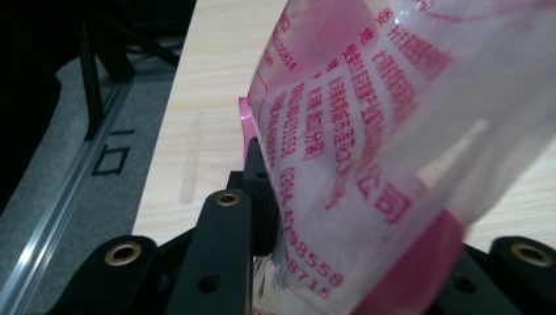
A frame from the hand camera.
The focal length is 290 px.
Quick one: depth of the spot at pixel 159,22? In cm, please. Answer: The depth of the spot at pixel 159,22 is 130.7 cm.
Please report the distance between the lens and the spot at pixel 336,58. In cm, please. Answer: The camera depth at the spot at pixel 336,58 is 8.9 cm.
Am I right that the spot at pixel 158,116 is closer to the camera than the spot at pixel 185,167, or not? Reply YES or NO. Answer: NO
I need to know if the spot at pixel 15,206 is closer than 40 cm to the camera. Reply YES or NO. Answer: NO
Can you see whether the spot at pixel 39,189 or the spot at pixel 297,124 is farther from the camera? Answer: Of the spot at pixel 39,189 and the spot at pixel 297,124, the one sitting further away is the spot at pixel 39,189.
